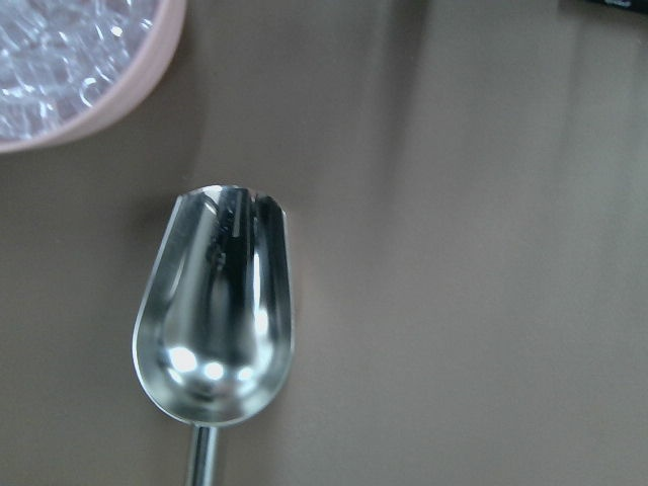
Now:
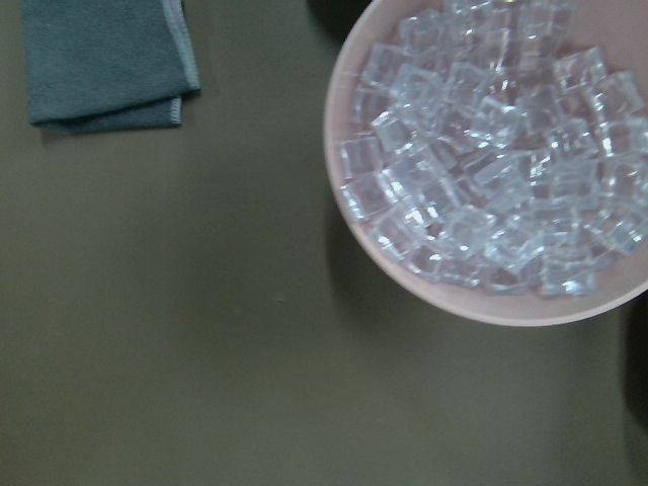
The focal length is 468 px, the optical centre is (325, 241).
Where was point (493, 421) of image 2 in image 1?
[28, 291]
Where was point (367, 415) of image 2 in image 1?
out of view
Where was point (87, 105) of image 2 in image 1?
out of view
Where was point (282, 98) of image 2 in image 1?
out of view
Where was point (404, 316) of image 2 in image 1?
out of view
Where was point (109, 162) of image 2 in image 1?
out of view
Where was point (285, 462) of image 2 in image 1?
out of view
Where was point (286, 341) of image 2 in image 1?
out of view
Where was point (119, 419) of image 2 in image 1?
out of view
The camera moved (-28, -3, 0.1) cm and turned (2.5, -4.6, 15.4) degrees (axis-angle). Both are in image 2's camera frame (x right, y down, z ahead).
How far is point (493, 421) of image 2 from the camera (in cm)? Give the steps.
Same point in image 1: (28, 291)
Lens distortion: small
Without the rotation = (28, 291) rotated by (-2.5, 4.6, -15.4) degrees = (101, 379)
Parallax in x = 101 - 493 = -392 px
Pixels from centre = 101 - 325 = -224 px
Depth = (focal length * move right - pixels from centre * move ahead) / parallax = (468 * (-28) - (-224) * 0.1) / (-392) = (-13104 - (-22.4)) / (-392) = -13081.6 / (-392) = 33.4 cm
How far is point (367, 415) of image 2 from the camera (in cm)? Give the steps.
Same point in image 1: out of view, so can't triangulate
Depth ~ 34.1 cm
